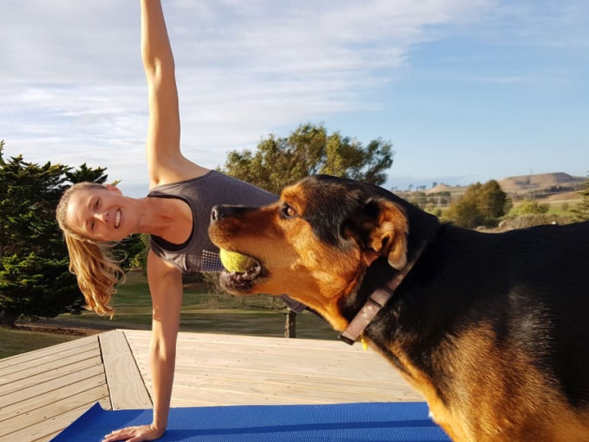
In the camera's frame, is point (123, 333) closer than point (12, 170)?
Yes

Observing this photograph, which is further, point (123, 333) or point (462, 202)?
point (462, 202)

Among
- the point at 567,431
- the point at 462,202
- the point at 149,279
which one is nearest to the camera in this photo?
the point at 567,431

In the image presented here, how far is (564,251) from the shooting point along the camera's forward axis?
1643 mm

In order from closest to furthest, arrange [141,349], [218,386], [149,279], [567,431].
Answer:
1. [567,431]
2. [149,279]
3. [218,386]
4. [141,349]

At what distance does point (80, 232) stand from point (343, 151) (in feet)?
30.3

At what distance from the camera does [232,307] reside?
44.3 feet

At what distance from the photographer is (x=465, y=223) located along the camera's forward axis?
12614 mm

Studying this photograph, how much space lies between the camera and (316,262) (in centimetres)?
184

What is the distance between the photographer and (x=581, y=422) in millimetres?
1526

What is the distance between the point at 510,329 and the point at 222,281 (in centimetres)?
105

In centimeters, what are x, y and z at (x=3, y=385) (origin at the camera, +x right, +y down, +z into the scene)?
(-207, 117, 386)

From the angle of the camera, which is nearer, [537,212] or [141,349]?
[141,349]

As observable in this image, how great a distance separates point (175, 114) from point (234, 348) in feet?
8.80

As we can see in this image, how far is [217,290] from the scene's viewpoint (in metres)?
9.08

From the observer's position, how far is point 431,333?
1642 millimetres

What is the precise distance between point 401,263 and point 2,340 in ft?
33.6

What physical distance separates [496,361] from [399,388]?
241cm

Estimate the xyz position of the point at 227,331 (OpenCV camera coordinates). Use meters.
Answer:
(-1.49, 2.44, 12.00)

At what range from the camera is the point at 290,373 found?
4.13 m

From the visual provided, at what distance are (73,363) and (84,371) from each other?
246mm

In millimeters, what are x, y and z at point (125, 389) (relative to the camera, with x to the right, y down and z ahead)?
(-1175, 1169, 3780)

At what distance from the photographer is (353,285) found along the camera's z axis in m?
1.75
